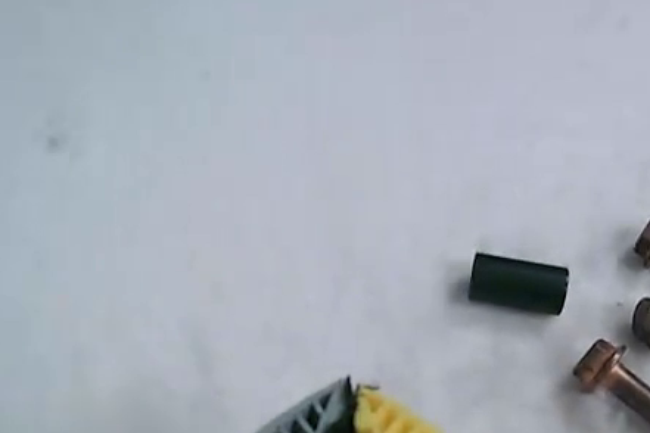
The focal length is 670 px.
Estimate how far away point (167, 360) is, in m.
0.216
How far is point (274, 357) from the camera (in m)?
0.217
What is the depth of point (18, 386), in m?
0.211
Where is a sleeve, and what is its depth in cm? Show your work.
Location: (516, 282)
Endpoints: (471, 276), (566, 293)
Apparent size = sqrt((566 - 471)^2 + (293 - 276)^2) = 97 px
True size ≈ 3.1 cm
Distance = focal length * true size / apparent size = 670 * 3.1 / 97 = 21.4 cm
